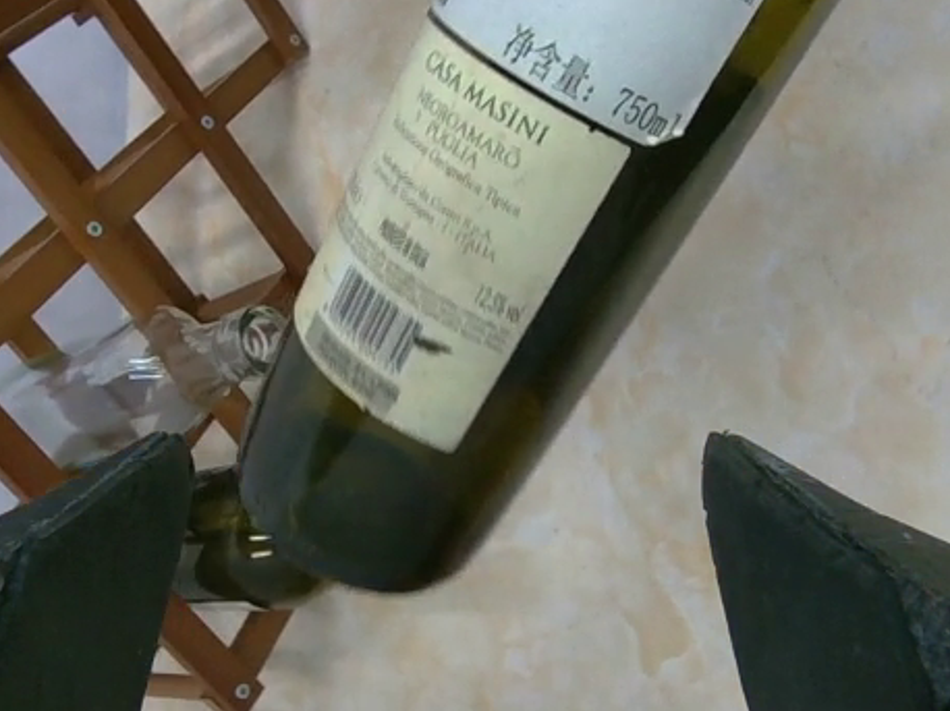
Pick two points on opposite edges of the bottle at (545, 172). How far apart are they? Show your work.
True span ≈ 6.6 cm
Opposite edges: (398, 80), (670, 251)
Span in the image = √((670 - 398)² + (251 - 80)²) = 321 px
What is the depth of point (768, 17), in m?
0.16
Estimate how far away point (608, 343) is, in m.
0.20
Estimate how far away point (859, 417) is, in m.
0.34
